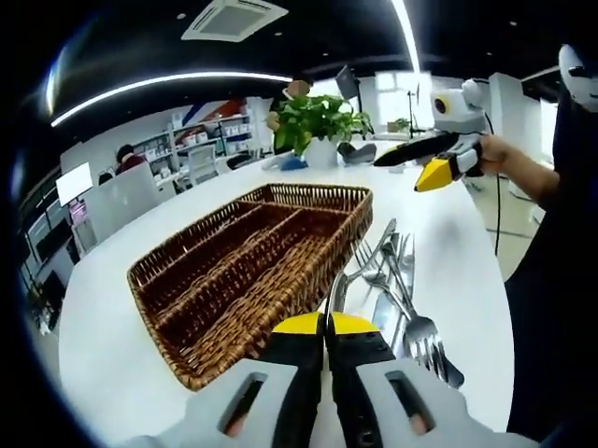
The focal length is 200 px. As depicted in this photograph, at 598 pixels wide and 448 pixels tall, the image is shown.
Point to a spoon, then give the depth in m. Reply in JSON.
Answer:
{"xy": [375, 278], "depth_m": 0.208}

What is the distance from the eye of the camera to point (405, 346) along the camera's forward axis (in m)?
0.133

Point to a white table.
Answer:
(103,317)

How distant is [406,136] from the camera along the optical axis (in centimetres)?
272.8

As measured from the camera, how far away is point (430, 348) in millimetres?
117

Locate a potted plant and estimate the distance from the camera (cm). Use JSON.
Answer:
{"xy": [318, 117], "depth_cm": 60.5}

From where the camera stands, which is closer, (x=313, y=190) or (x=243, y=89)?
(x=313, y=190)

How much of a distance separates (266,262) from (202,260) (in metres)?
0.096

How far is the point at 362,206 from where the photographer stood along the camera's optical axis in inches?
10.51

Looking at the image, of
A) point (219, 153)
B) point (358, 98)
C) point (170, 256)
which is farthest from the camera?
point (219, 153)

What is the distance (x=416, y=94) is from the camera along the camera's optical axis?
2.113 meters

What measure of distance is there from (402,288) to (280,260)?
0.152 meters

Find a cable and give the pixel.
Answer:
[498,224]

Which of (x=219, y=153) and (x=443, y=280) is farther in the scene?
(x=219, y=153)

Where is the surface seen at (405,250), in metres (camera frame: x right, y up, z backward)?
(0.118, -0.028, -0.245)

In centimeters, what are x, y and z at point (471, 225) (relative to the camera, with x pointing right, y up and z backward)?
(26.8, 0.8, -26.9)

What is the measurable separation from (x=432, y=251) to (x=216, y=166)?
2.754 metres

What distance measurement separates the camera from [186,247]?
0.917 feet

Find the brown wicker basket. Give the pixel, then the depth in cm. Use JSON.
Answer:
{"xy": [245, 272], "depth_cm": 20.6}

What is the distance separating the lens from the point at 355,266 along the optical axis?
23.4 cm

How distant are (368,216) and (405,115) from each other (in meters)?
4.864

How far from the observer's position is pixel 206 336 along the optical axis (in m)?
0.152
